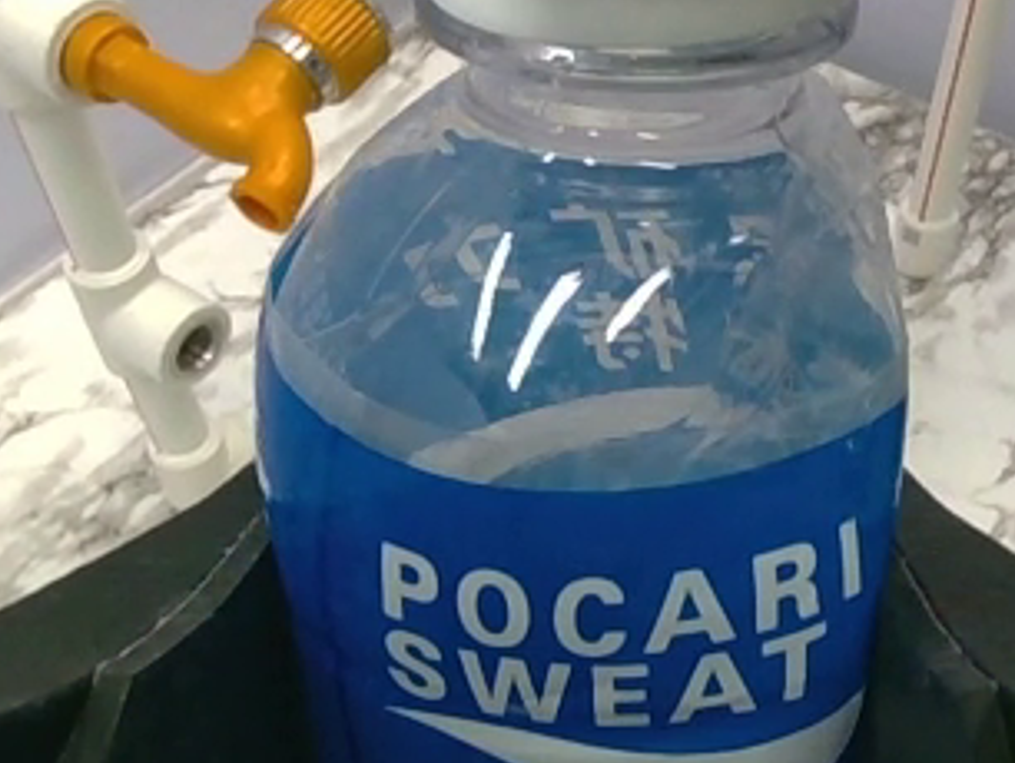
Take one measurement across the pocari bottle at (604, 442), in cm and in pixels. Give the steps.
Real size ≈ 4.8 cm
Opposite edges: (260, 442), (900, 442)
Apparent size = 900 - 260 = 640 px
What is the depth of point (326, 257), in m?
0.097
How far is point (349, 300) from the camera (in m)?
0.093
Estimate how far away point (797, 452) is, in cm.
9.2
